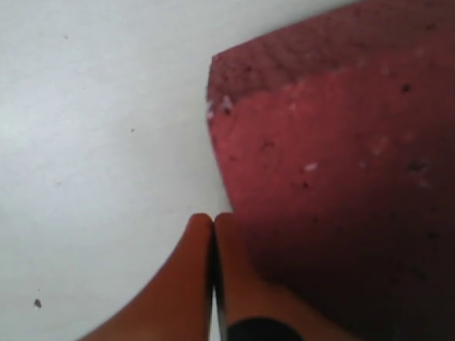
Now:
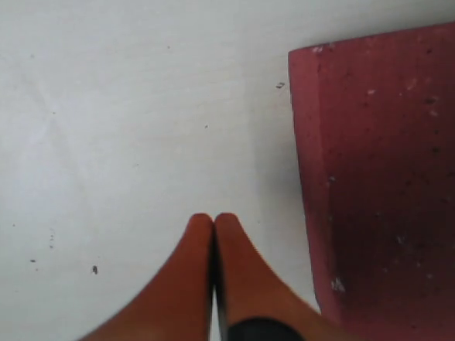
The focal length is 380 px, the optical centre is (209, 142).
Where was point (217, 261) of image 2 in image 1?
on the gripper
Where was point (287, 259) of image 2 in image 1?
hidden
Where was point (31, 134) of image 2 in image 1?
out of view
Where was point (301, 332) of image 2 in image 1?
on the gripper
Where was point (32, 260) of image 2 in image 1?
out of view
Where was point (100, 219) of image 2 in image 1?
[32, 249]
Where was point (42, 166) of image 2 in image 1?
out of view
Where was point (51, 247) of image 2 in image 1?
out of view
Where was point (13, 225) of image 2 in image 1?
out of view
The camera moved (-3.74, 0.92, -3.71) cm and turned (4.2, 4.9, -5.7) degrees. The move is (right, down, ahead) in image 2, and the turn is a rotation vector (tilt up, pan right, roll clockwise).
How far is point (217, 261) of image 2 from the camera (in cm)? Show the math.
Match in image 1: it moves with the camera, so can't triangulate
Estimated depth: about 9.7 cm
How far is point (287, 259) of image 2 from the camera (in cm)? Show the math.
Match in image 1: hidden, so can't triangulate
Estimated depth: about 18.4 cm
